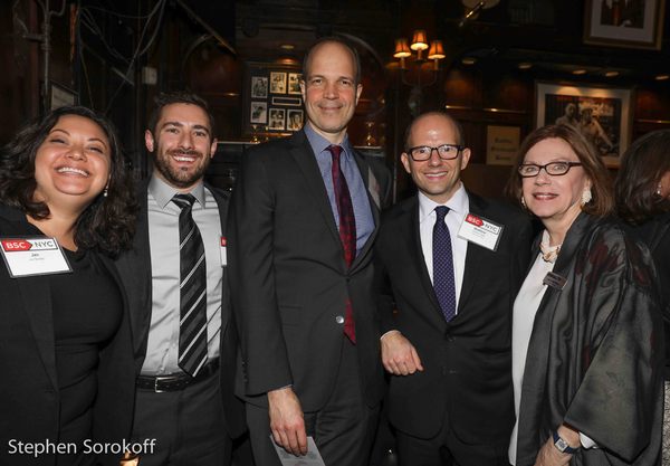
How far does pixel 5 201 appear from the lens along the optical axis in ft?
5.21

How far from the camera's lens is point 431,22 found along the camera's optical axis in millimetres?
7449

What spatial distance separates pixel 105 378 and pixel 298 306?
2.54 ft

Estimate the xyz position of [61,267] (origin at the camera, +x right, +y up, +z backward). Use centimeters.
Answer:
(-89, -11, -159)

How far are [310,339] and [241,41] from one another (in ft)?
22.5

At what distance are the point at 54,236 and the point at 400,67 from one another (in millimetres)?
6453

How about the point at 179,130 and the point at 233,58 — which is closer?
the point at 179,130

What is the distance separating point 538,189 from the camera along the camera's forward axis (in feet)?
5.86

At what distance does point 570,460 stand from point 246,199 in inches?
54.1

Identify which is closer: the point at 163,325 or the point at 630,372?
the point at 630,372

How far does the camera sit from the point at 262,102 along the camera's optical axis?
24.8 feet

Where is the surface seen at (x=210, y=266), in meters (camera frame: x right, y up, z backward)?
(-0.52, -0.14, -2.06)

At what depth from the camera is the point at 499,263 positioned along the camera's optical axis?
77.8 inches

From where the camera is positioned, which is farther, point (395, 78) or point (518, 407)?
point (395, 78)

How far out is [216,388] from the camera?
205 centimetres

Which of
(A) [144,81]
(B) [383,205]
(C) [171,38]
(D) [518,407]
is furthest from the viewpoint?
(C) [171,38]

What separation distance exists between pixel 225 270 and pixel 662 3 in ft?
24.4

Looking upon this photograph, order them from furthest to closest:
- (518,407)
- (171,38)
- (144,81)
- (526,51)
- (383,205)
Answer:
(526,51)
(171,38)
(144,81)
(383,205)
(518,407)

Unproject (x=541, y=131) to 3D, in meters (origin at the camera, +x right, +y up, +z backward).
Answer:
(0.79, 0.39, -1.88)

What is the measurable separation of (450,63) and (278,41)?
8.82ft

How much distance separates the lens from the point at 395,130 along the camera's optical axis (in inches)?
293

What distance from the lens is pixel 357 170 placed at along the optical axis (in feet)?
6.45

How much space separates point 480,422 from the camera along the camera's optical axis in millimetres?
1901
